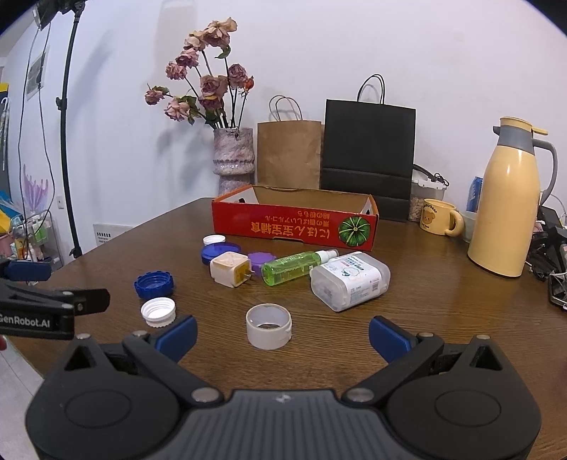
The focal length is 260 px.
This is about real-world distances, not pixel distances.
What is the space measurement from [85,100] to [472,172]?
68.68 inches

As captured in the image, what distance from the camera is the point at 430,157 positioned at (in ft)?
2.31

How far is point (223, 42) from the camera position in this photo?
0.46 meters

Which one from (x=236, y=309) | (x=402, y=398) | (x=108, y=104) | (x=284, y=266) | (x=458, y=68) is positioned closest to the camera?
(x=402, y=398)

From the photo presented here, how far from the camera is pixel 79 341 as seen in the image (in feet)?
0.22

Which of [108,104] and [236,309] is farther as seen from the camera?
[108,104]

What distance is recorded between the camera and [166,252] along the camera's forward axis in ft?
1.48

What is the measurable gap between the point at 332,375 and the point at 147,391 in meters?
0.19

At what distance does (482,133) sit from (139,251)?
102.5 centimetres

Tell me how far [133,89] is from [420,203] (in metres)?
1.19

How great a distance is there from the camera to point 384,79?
0.64 m

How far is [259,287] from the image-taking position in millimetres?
352

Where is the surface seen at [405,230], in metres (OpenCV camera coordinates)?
(0.309, -0.064, 0.620)

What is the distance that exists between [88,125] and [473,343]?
1.53 metres

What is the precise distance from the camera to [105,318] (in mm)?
264

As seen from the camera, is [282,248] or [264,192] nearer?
[282,248]

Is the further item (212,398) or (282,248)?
(282,248)

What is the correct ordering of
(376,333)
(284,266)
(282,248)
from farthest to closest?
1. (282,248)
2. (284,266)
3. (376,333)

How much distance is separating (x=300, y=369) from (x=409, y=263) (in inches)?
12.36

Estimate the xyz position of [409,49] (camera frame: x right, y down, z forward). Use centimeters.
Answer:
(39.5, -65.5, 57.1)

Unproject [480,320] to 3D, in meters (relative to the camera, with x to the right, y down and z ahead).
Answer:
(0.263, 0.087, 0.275)

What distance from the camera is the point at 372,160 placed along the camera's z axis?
2.150ft

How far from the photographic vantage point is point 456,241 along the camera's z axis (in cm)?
55.7
